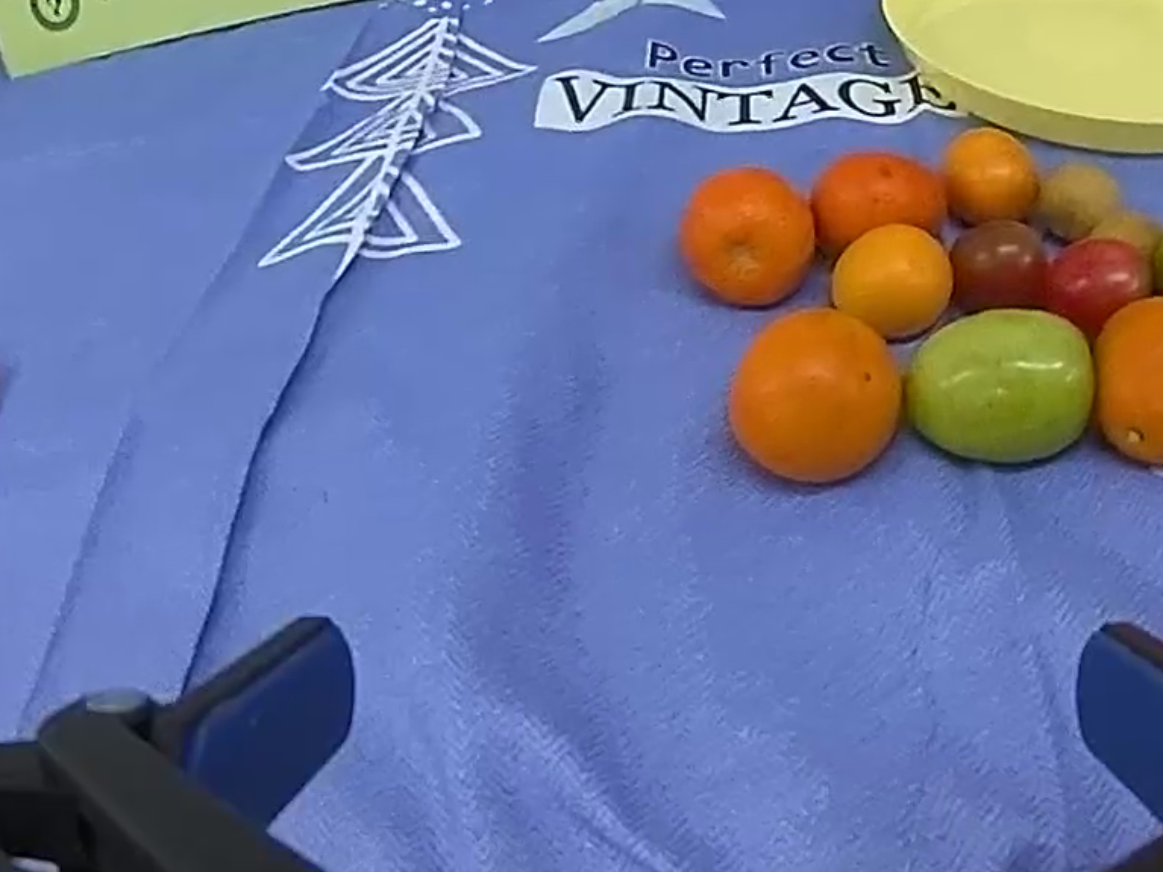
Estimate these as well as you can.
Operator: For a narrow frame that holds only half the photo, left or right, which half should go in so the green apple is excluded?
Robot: left
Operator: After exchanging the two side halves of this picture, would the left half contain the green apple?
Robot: yes
